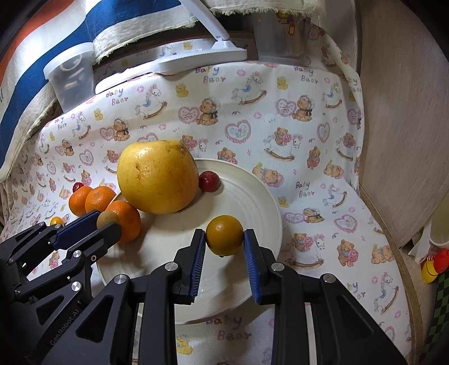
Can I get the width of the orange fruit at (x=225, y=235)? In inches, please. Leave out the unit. 1
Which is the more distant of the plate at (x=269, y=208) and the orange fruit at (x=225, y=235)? plate
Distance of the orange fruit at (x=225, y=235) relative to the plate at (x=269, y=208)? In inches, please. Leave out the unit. 3
